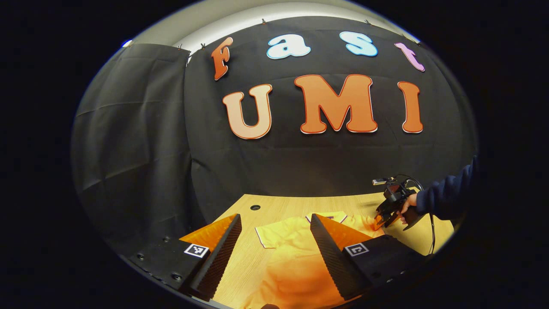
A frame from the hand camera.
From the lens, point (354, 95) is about 50.0 cm away.
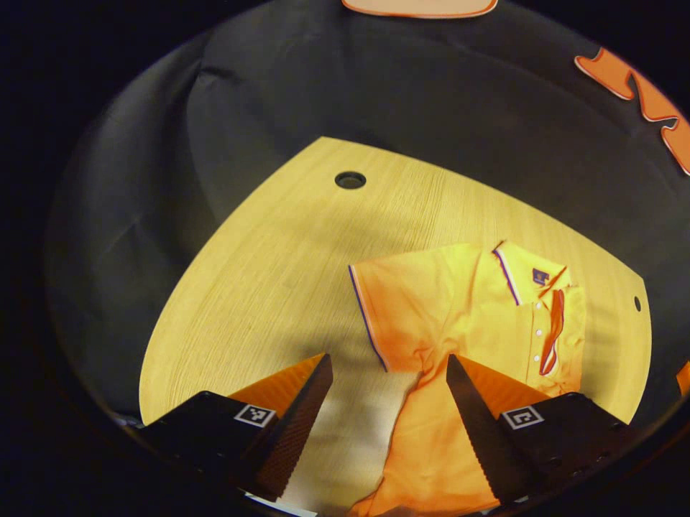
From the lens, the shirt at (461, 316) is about 25.4 cm away.
